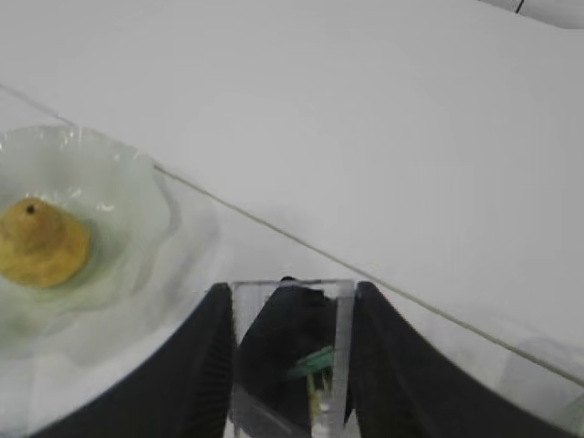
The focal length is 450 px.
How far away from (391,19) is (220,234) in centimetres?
46.9

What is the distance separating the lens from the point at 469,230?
0.459 meters

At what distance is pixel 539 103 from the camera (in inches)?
23.44

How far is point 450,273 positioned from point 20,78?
0.562m

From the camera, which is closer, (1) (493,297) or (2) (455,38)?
(1) (493,297)

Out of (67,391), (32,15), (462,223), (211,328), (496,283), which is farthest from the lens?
(32,15)

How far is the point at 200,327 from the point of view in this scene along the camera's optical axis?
9.1 centimetres

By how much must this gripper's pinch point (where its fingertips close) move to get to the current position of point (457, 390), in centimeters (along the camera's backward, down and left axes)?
(5.0, 0.4, -2.7)

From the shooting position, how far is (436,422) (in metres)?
0.062

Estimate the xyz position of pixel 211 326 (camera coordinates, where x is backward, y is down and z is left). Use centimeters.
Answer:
(-9.2, 2.5, 1.7)

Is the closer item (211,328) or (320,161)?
(211,328)

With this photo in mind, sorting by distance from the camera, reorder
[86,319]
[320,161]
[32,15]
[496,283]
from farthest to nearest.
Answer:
[32,15] → [320,161] → [496,283] → [86,319]

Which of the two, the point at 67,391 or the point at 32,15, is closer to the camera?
the point at 67,391

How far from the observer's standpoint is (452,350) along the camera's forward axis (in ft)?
1.240

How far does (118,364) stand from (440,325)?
10.61 inches

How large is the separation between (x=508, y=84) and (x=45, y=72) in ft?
2.016

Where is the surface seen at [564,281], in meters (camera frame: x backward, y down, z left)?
(-0.425, 0.075, -0.255)

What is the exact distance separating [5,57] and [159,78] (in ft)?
0.686

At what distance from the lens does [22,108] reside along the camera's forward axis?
53.6cm

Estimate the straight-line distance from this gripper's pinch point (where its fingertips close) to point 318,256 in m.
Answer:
0.310

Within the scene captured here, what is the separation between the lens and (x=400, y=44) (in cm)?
66.3

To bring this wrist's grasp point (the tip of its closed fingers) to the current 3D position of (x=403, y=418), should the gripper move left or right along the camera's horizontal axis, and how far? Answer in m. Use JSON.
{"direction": "right", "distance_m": 0.018}

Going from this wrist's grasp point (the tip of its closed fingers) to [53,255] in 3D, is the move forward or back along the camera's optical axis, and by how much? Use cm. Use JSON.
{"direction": "forward", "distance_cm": 24.0}

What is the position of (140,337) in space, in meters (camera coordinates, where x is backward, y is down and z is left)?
(-0.373, 0.112, 0.127)

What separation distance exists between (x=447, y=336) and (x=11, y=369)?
1.160 feet

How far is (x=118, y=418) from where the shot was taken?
0.207 ft

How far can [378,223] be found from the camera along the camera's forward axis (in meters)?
0.459
